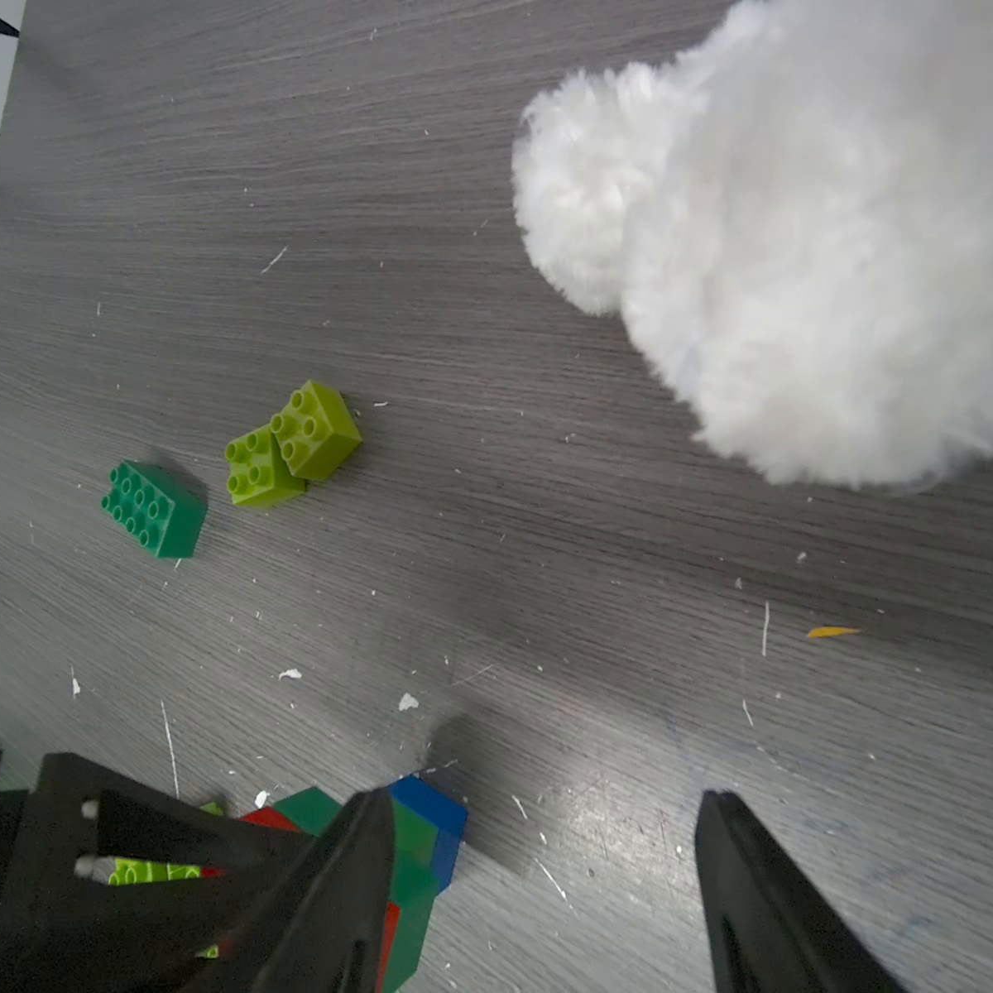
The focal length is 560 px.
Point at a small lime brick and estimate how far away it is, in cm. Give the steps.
Location: (315, 432)
Endpoints: (284, 461), (343, 402)
Size in pixels = sqrt((343 - 284)**2 + (461 - 402)**2) = 83 px
Physical size ~ 3.8 cm
Depth = focal length * physical size / size in pixels = 560 * 3.8 / 83 = 25.6 cm
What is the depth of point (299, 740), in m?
0.275
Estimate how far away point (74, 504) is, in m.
0.396
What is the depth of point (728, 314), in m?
0.070
